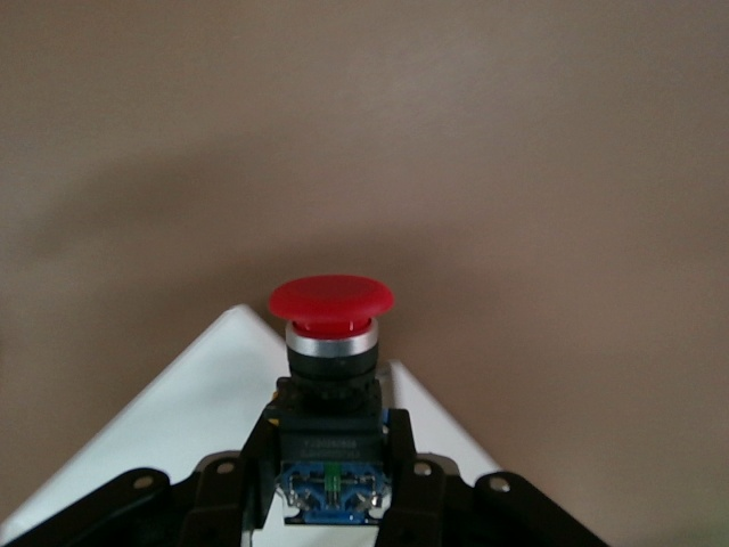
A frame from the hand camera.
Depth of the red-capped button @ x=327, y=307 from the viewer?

0.131 m, roughly.

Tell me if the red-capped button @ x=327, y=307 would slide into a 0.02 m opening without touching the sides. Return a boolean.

false

